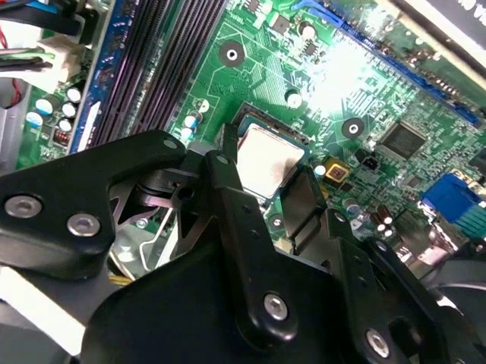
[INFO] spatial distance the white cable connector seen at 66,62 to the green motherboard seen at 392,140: 16 centimetres.
